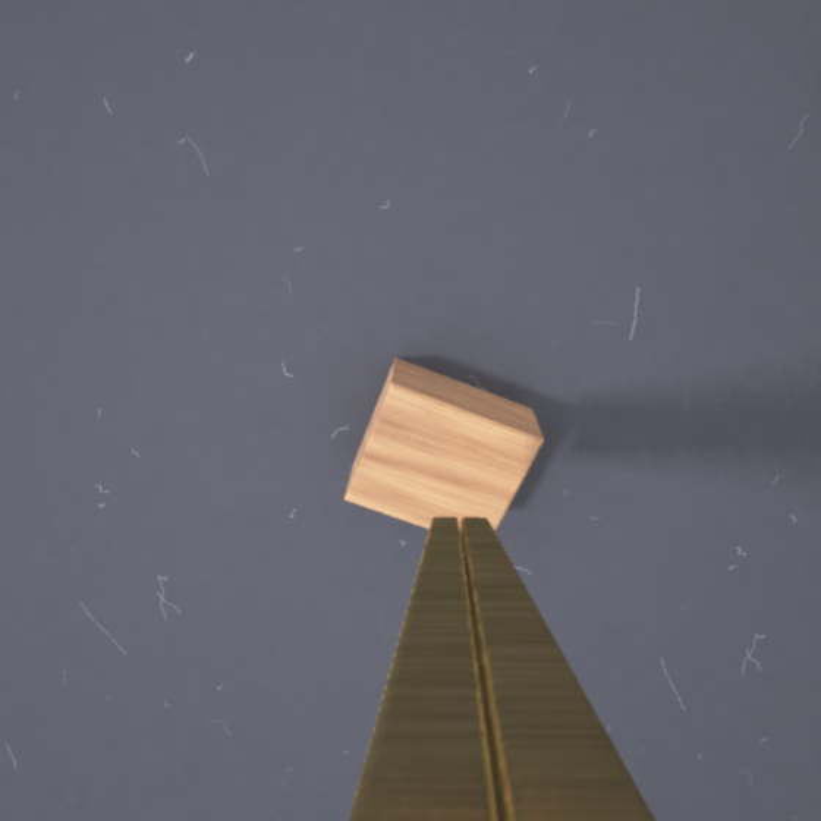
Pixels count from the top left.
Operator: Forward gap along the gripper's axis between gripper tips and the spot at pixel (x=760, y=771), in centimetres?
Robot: 5.1 cm
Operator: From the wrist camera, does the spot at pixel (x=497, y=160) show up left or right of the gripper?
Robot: Right
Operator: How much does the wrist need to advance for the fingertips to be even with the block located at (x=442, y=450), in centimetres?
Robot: 3.5 cm
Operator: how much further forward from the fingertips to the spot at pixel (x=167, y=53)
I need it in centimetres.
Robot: 5.6 cm
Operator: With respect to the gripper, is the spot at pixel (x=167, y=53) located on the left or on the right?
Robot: Left
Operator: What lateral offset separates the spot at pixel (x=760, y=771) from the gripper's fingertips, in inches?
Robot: 4.6 in right
